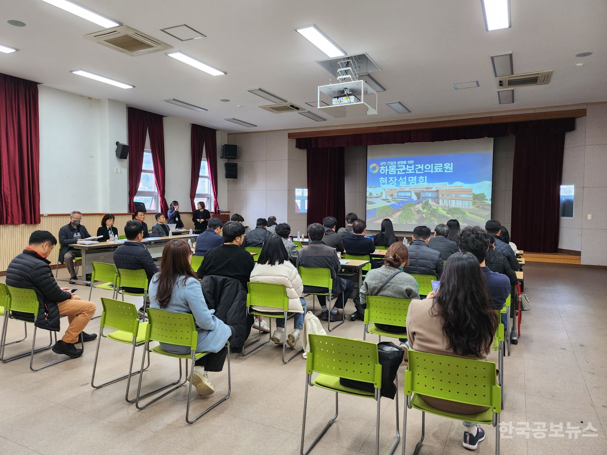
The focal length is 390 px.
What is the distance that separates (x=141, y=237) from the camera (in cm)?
486

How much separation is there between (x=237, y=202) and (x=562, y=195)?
913 centimetres

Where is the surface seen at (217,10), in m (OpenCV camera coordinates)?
(-1.03, -2.59, 4.70)

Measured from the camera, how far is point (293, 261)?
546 centimetres

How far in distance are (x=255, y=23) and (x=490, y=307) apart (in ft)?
14.8

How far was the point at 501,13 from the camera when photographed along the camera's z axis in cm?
470

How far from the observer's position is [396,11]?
186 inches

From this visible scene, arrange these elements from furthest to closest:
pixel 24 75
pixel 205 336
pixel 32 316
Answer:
pixel 24 75
pixel 32 316
pixel 205 336

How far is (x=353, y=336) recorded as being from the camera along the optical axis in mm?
4551

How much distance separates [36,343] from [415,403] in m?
4.00

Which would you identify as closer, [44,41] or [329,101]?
[44,41]

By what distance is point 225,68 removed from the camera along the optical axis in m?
6.79

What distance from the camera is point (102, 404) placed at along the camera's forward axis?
2932mm

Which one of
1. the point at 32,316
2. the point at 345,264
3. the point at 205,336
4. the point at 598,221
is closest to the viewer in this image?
the point at 205,336

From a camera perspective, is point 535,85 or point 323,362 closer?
point 323,362

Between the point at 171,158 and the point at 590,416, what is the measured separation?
10.4 m

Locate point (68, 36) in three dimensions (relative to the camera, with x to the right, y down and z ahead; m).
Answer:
(-3.27, -2.65, 5.49)

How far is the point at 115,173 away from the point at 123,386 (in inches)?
278

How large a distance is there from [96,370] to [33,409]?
2.24 ft

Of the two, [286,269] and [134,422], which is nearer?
[134,422]

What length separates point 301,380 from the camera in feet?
11.2

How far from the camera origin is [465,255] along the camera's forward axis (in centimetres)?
212

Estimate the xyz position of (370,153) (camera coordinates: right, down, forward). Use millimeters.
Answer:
(1998, -2219, 11773)
